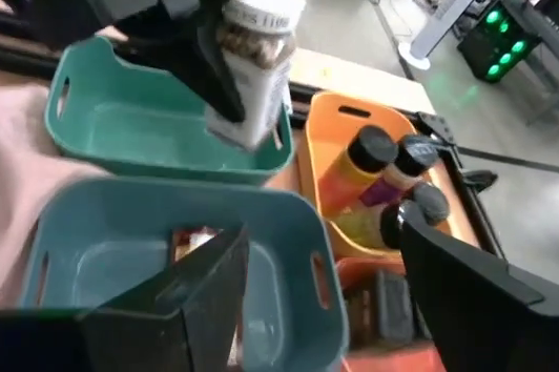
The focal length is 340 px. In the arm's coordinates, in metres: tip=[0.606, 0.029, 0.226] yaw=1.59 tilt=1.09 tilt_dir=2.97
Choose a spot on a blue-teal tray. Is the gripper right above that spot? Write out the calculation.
Blue-teal tray: at (111, 261)
Spot straight below the gripper: below the image
Gap right in the image ≈ -0.092 m
Gap up in the image ≈ 0.078 m
Image right, in the arm's axes = (cos(yaw), sin(yaw)) = (cos(1.59), sin(1.59)) = (-0.019, 1.000)
Image up, in the arm's axes = (-sin(yaw), cos(yaw)) = (-1.000, -0.019)
Move = gap right × image right + gap up × image up = -0.092 × (-0.019, 1.000) + 0.078 × (-1.000, -0.019) = (-0.076, -0.093) m
New position = tip + move = (0.606, 0.029) + (-0.076, -0.093) = (0.530, -0.064) m
Length of the move = √((-0.076)² + (-0.093)²) = 0.120 m
Lined up (within 0.02 m)? 0.120 ≥ 0.02, so no
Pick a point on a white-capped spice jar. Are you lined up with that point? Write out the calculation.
White-capped spice jar: at (253, 62)
Spot straight below the gripper: below the image
Gap right in the image ≈ -0.026 m
Gap up in the image ≈ 0.127 m
Image right, in the arm's axes = (cos(yaw), sin(yaw)) = (cos(1.59), sin(1.59)) = (-0.019, 1.000)
Image up, in the arm's axes = (-sin(yaw), cos(yaw)) = (-1.000, -0.019)
Move = gap right × image right + gap up × image up = -0.026 × (-0.019, 1.000) + 0.127 × (-1.000, -0.019) = (-0.127, -0.028) m
New position = tip + move = (0.606, 0.029) + (-0.127, -0.028) = (0.479, 0.001) m
Length of the move = √((-0.127)² + (-0.028)²) = 0.130 m
Lined up (within 0.02 m)? 0.130 ≥ 0.02, so no
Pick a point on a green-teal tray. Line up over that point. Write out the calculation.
Green-teal tray: at (143, 126)
Spot straight below the gripper: below the image
Gap right in the image ≈ -0.108 m
Gap up in the image ≈ 0.235 m
Image right, in the arm's axes = (cos(yaw), sin(yaw)) = (cos(1.59), sin(1.59)) = (-0.019, 1.000)
Image up, in the arm's axes = (-sin(yaw), cos(yaw)) = (-1.000, -0.019)
Move = gap right × image right + gap up × image up = -0.108 × (-0.019, 1.000) + 0.235 × (-1.000, -0.019) = (-0.233, -0.112) m
New position = tip + move = (0.606, 0.029) + (-0.233, -0.112) = (0.373, -0.083) m
Length of the move = √((-0.233)² + (-0.112)²) = 0.259 m
Already lined up (within 0.02 m)? 0.259 ≥ 0.02, so no
